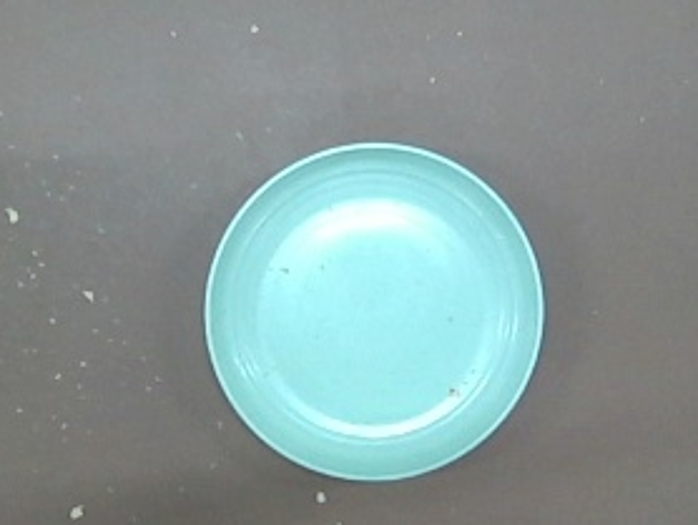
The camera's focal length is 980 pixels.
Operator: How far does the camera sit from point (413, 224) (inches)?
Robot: Around 23 in
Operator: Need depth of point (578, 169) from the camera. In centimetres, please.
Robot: Around 60 cm
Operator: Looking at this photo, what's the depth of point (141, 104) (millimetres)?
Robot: Around 586 mm
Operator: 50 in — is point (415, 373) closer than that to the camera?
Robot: Yes
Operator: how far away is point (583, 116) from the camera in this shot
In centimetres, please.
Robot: Around 60 cm
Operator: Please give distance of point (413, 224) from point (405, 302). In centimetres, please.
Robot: Around 5 cm
